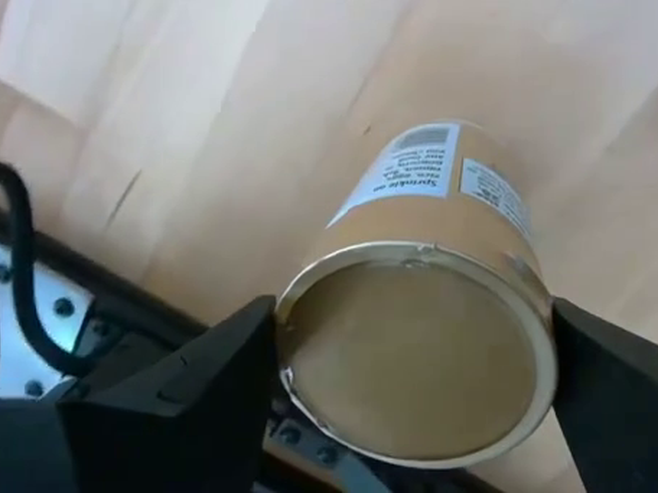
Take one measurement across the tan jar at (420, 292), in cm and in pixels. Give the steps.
Physical span ≈ 5.1 cm
Endpoints: (284, 292), (547, 292)
Span in pixels = 547 − 284 = 263 px
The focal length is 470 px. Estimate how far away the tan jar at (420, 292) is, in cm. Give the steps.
Distance = focal length × physical span / span in pixels = 470 × 5.1 / 263 = 9.1 cm
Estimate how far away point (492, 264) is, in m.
0.09
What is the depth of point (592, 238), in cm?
19.9
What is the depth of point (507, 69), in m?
0.18
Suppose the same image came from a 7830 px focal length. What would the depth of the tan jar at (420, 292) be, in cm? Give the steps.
Distance = focal length × physical span / span in pixels = 7830 × 5.1 / 263 = 151.8 cm
